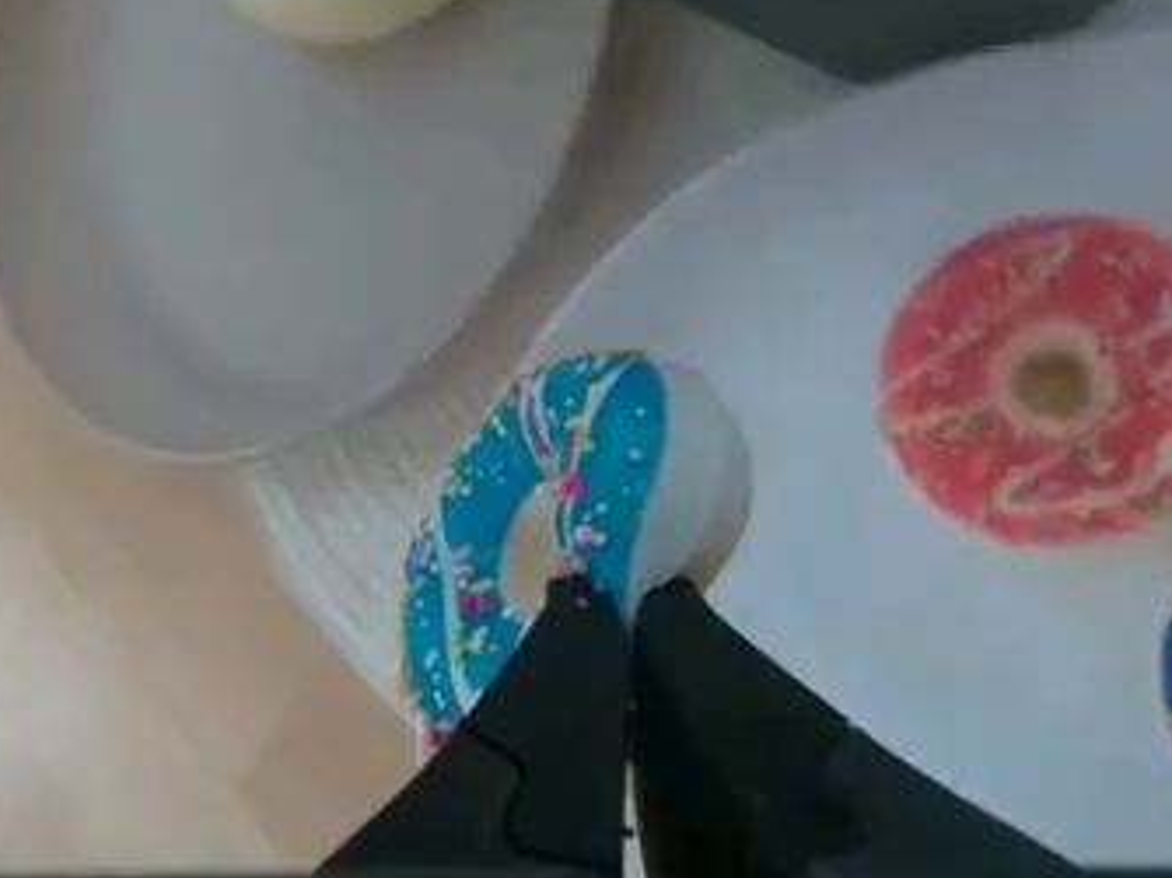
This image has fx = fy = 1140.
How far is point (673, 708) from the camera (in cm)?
7.9
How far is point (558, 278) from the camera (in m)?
0.218
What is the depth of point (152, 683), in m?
0.270
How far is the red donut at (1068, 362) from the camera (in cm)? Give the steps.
Actual span ≈ 4.4 cm
Edge pixels: (1065, 218), (1065, 543)
Span in pixels = 543 − 218 = 325 px
Depth = focal length × actual span / span in pixels = 1140 × 4.4 / 325 = 15.4 cm
